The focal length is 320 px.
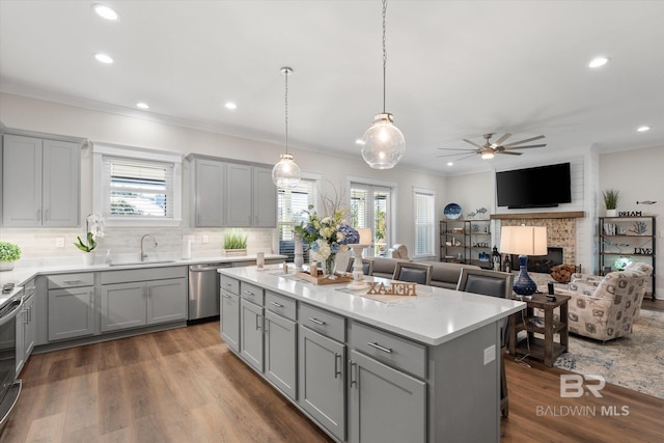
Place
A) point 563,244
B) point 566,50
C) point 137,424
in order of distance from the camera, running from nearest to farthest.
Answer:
point 137,424 < point 566,50 < point 563,244

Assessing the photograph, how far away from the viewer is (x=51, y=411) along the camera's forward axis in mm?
2422

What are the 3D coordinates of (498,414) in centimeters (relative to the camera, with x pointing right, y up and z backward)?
(96, -111, -184)

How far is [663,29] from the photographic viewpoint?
2613 mm

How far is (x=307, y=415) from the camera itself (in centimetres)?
221

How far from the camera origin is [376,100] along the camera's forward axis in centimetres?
408

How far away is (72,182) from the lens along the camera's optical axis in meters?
3.95

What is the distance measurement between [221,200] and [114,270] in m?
1.70

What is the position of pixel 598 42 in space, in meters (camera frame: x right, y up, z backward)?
(2.31, 1.56, -2.77)

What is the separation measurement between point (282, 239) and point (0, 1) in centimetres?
435

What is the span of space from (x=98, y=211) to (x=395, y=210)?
5944 mm

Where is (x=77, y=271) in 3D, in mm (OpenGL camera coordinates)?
(-2922, -571, -3664)

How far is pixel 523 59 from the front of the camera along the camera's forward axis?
10.1ft

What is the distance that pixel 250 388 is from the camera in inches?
109

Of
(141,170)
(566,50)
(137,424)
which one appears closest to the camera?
(137,424)

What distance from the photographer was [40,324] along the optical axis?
11.4 feet

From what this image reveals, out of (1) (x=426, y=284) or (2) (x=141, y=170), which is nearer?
(1) (x=426, y=284)

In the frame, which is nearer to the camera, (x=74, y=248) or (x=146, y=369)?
(x=146, y=369)

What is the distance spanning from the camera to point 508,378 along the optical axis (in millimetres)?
2922

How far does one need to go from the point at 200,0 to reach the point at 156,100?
221cm

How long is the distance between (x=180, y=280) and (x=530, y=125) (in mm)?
5765

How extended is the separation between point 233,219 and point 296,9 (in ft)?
11.1
